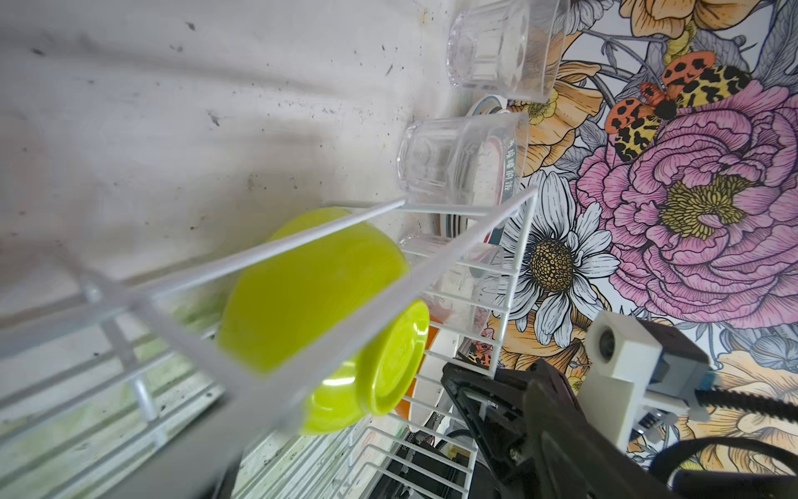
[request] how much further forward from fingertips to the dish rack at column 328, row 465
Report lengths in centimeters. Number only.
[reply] 8.9
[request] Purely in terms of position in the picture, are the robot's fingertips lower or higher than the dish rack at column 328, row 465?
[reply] higher
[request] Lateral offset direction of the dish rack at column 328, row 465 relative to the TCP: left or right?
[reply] left
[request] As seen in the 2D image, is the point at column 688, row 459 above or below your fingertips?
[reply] below
